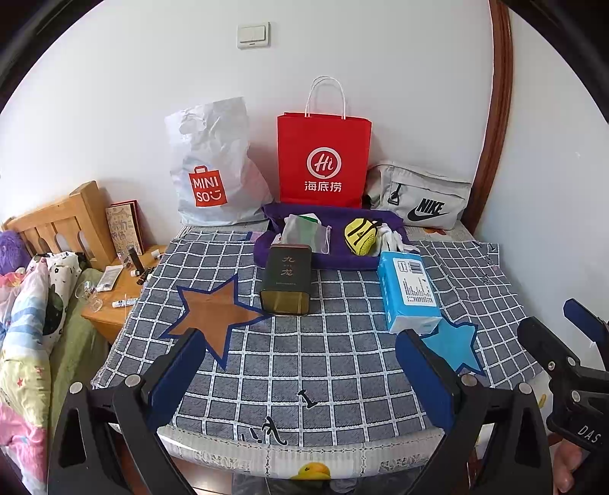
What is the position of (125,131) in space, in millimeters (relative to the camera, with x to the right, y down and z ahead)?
(-589, -445, 521)

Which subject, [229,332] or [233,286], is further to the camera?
[233,286]

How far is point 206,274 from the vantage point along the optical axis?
461 millimetres

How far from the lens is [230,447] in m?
0.225

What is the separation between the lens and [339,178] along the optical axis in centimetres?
56.6

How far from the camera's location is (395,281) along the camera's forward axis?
38.1 cm

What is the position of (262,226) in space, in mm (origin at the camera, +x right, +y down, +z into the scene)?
(-98, -99, 596)

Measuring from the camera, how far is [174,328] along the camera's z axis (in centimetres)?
35.5

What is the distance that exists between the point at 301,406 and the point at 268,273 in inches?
8.43

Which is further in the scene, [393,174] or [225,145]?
[393,174]

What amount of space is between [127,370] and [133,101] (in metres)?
0.758

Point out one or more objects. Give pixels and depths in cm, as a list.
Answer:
- white Miniso bag (213, 167): 45.2 cm
- purple tray (353, 261): 46.5 cm
- brown star (213, 312): 38.7 cm
- yellow pouch (360, 236): 48.5 cm
- dark tea tin (286, 280): 37.1 cm
- red paper bag (324, 160): 53.6 cm

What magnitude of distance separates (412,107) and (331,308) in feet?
2.064

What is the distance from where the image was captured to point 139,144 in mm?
561

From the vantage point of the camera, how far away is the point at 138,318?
349 millimetres

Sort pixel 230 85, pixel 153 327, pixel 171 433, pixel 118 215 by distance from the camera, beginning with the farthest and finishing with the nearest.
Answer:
pixel 118 215 → pixel 230 85 → pixel 153 327 → pixel 171 433

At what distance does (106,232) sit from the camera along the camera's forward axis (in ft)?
2.262

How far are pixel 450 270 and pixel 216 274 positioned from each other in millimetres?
546
